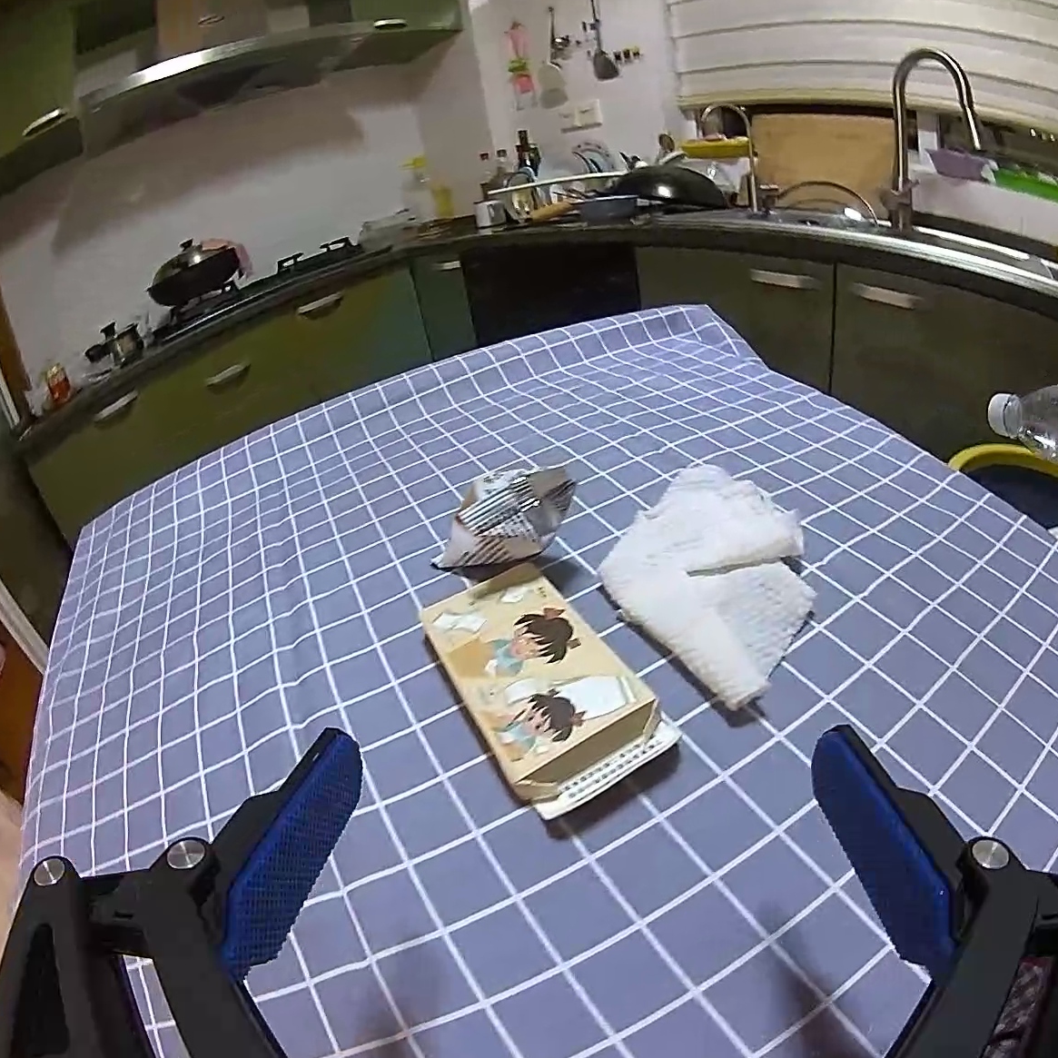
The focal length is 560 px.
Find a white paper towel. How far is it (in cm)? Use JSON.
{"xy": [713, 585], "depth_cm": 22.9}
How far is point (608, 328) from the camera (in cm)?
50.6
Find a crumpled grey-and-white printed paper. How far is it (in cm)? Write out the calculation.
Pixel: (509, 526)
Edges: (450, 527), (571, 503)
Apparent size = sqrt((571 - 450)**2 + (527 - 503)**2) = 123 px
True size ~ 5.4 cm
Depth = focal length * true size / apparent size = 560 * 5.4 / 123 = 24.6 cm
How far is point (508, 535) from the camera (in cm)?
23.0
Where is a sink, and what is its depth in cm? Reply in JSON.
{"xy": [922, 217], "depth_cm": 87.0}
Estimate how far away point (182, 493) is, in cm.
38.5
